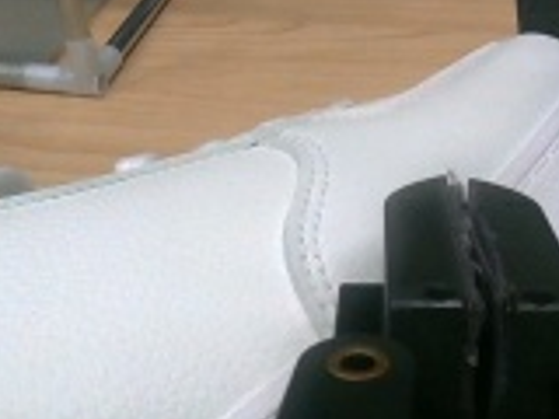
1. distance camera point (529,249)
Approx. 8.6 centimeters
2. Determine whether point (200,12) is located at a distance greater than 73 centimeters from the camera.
No
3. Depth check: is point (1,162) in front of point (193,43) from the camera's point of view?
Yes
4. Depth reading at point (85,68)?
Approx. 33.0 centimeters
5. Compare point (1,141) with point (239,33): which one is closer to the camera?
Point (1,141)
